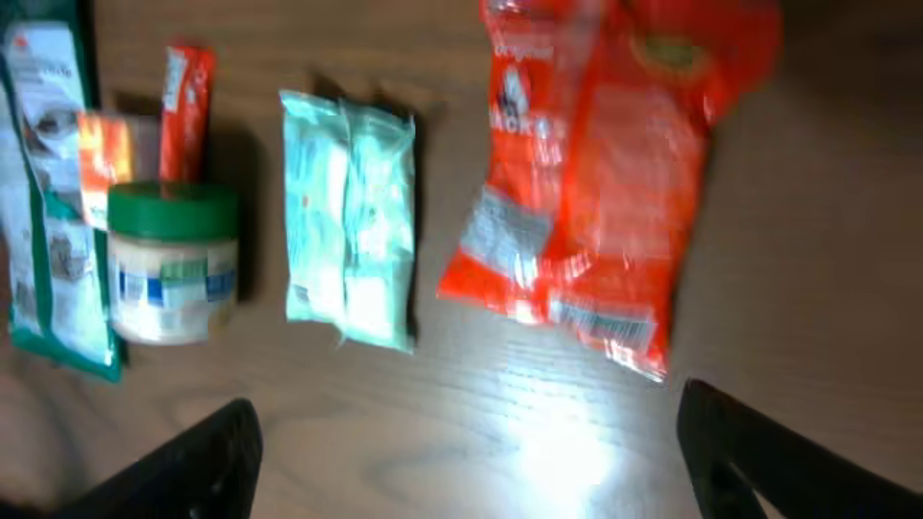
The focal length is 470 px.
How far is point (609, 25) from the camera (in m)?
0.17
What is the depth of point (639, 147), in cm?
16.6
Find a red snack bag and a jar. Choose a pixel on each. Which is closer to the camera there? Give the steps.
Red snack bag: pixel (191, 62), depth ≈ 28.0 cm
Jar: pixel (175, 216), depth ≈ 24.3 cm
Comparison: 24.3 < 28.0
Closer to the camera: jar
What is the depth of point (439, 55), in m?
0.23
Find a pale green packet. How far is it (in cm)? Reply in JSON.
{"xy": [348, 139], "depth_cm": 22.6}
